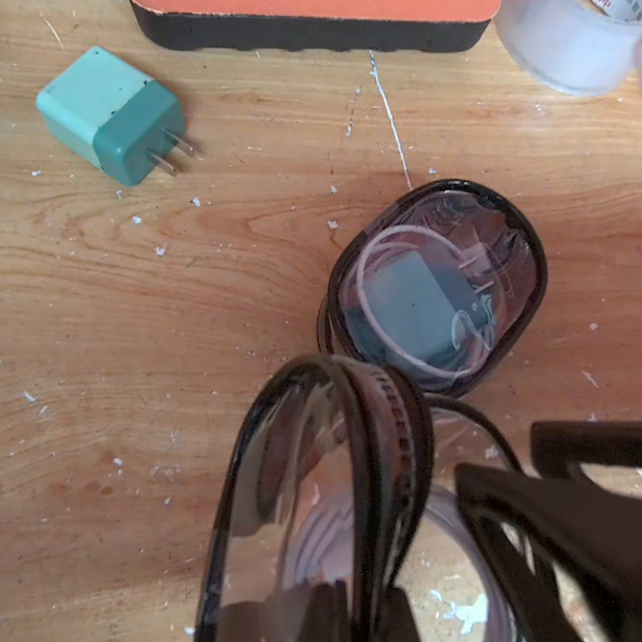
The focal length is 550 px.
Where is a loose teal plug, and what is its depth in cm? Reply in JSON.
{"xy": [107, 112], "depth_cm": 23.2}
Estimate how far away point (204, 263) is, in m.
0.246
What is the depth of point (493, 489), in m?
0.126
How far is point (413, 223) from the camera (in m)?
0.236
